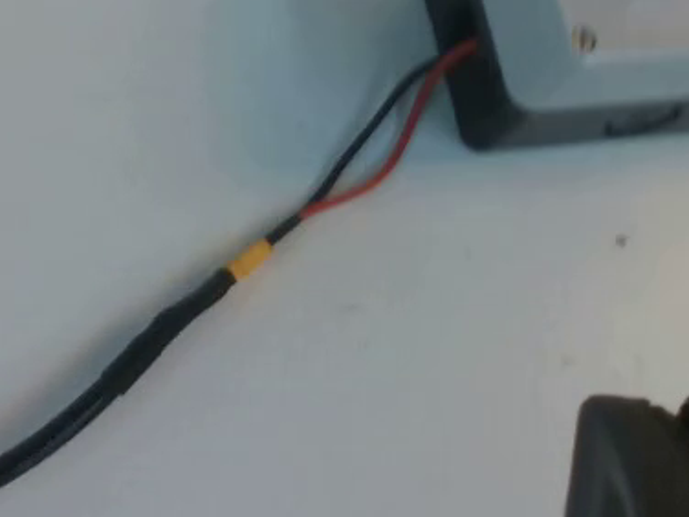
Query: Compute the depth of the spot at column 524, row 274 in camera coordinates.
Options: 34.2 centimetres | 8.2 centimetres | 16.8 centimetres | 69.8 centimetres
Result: 34.2 centimetres
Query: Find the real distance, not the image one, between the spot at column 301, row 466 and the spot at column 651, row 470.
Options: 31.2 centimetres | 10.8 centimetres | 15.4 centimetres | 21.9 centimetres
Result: 21.9 centimetres
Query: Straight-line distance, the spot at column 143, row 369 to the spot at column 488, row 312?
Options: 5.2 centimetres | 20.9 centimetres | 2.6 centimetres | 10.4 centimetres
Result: 10.4 centimetres
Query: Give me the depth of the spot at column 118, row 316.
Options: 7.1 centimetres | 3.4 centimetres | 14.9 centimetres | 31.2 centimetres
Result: 31.2 centimetres
